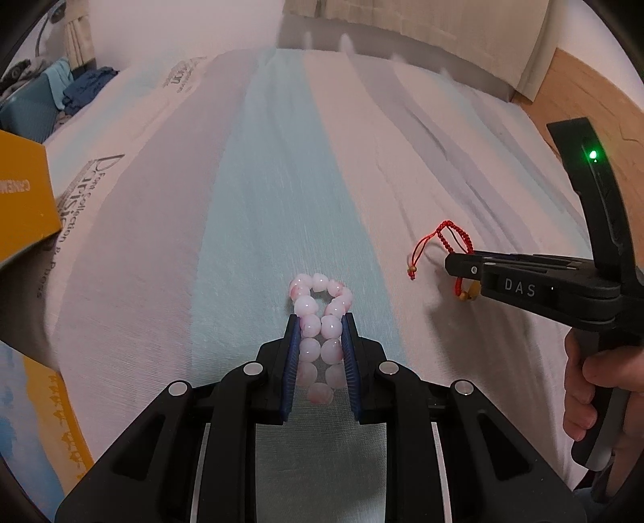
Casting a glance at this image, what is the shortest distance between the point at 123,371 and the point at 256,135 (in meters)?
0.320

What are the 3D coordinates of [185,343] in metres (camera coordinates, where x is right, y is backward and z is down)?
(-0.090, -0.142, 0.053)

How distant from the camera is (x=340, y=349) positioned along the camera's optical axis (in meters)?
0.118

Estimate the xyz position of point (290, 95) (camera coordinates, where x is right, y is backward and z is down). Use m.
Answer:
(-0.059, -0.414, -0.340)

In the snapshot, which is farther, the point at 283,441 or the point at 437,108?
the point at 437,108

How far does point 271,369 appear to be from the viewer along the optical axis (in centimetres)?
8.0

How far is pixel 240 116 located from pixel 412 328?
15.43 inches

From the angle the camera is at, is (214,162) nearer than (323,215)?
No

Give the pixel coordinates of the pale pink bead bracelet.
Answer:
(320,318)

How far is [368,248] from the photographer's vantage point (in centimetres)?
21.0

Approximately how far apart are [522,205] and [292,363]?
1.534ft

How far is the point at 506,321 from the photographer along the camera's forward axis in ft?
0.601

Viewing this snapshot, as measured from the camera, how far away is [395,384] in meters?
0.067

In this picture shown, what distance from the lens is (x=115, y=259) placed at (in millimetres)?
167

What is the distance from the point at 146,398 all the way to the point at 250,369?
111mm

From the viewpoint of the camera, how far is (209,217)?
0.682 feet

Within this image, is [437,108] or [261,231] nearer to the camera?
[261,231]

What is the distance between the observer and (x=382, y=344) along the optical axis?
0.520 ft
